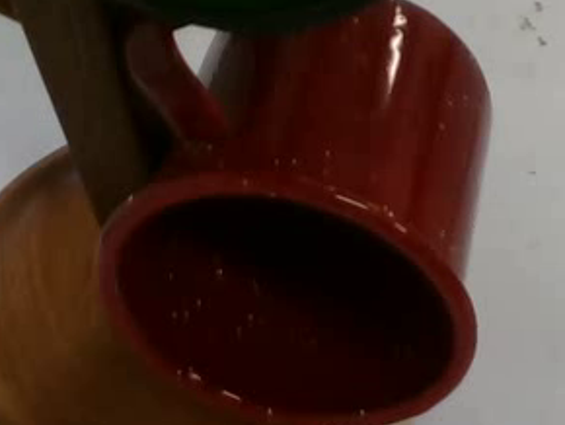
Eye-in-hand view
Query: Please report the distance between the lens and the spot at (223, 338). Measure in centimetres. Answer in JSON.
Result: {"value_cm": 34.6}
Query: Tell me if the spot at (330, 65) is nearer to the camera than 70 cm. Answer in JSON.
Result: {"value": true}
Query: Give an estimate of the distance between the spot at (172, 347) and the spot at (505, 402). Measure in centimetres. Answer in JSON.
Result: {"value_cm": 11.3}
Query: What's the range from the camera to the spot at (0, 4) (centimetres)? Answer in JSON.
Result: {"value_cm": 30.3}
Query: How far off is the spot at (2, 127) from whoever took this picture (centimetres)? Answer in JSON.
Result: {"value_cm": 47.4}
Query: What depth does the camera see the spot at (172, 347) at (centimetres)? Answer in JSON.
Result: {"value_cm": 33.6}
